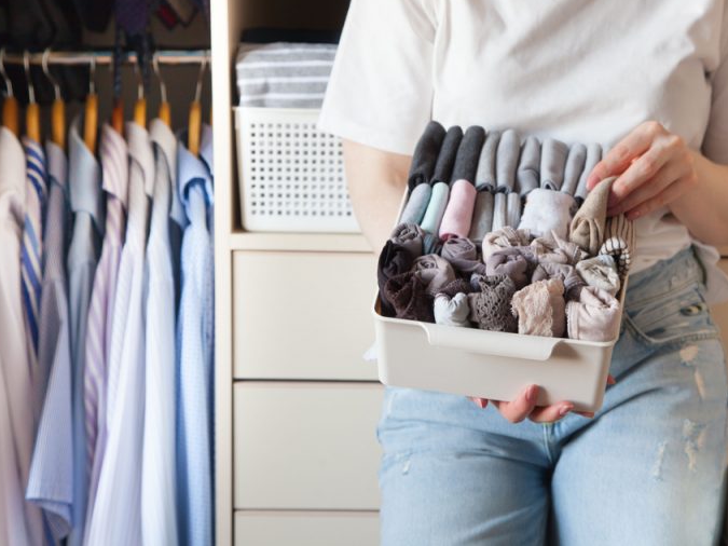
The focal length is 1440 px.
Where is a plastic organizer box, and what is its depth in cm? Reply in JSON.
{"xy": [491, 360], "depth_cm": 150.2}
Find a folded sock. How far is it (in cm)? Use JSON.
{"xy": [591, 218], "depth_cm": 152.6}
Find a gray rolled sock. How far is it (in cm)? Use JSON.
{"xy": [507, 161], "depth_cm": 161.8}
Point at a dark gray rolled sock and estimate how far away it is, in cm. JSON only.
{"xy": [426, 154], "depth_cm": 164.0}
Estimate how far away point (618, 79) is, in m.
1.72
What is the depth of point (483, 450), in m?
1.69
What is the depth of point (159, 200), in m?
2.08
